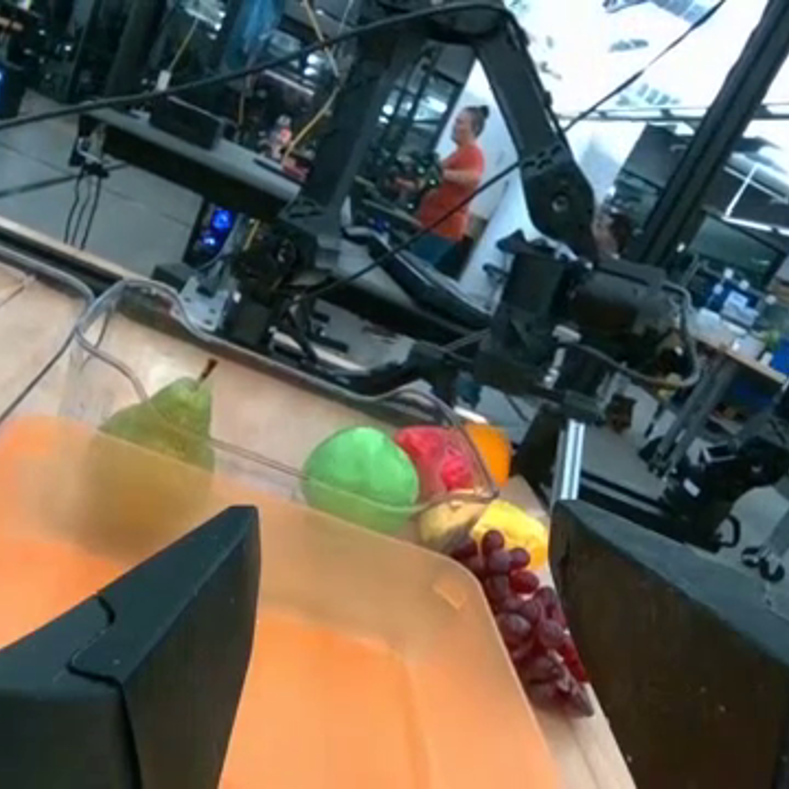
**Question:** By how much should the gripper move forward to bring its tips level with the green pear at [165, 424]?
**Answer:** About 25.0 centimeters.

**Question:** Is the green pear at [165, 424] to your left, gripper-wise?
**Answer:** yes

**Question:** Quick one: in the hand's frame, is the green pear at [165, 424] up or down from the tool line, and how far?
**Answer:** Down by 8.3 centimeters.

